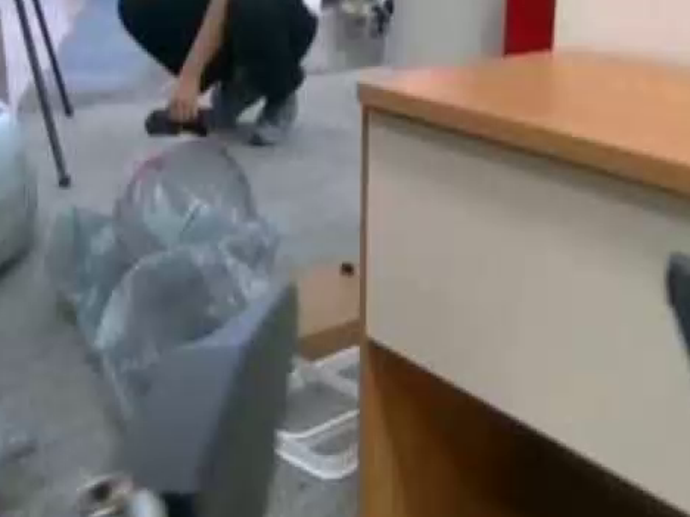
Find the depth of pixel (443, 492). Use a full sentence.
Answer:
Along the camera's viewing axis, pixel (443, 492) is 29.1 inches out.
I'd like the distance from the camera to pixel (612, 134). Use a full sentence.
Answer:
From where the picture was taken, pixel (612, 134) is about 17.0 inches away.
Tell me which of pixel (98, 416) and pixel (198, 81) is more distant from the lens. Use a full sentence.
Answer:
Comparing pixel (198, 81) and pixel (98, 416), the more distant object is pixel (198, 81).
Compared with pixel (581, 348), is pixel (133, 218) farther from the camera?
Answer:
Yes.
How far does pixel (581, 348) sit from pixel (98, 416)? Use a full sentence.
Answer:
The 3D distance between pixel (98, 416) and pixel (581, 348) comes to 31.6 inches.
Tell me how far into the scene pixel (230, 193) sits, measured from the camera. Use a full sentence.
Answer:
The estimated depth of pixel (230, 193) from the camera is 48.5 inches.
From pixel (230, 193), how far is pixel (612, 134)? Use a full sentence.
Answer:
In the real scene, pixel (230, 193) and pixel (612, 134) are separated by 34.4 inches, point to point.
